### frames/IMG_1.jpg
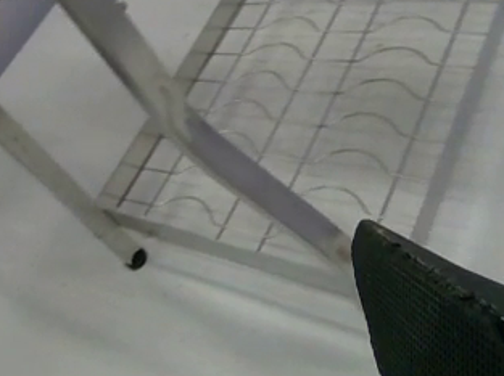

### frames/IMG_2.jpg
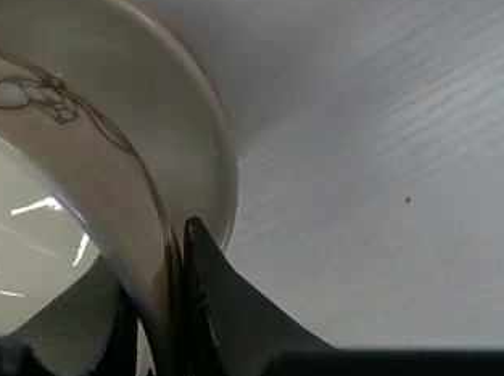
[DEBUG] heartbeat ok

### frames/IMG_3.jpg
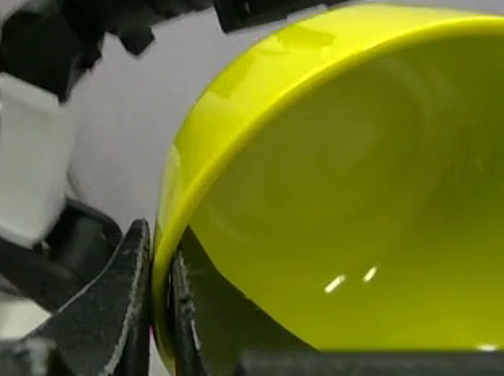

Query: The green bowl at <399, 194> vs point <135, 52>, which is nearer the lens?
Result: the green bowl at <399, 194>
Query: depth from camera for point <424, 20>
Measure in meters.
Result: 0.118 m
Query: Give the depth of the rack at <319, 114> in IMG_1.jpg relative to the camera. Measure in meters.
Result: 0.591 m
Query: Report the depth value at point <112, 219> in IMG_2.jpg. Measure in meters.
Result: 0.099 m
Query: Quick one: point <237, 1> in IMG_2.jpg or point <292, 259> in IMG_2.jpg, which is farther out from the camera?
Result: point <292, 259> in IMG_2.jpg
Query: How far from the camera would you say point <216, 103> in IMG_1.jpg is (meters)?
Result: 0.640 m
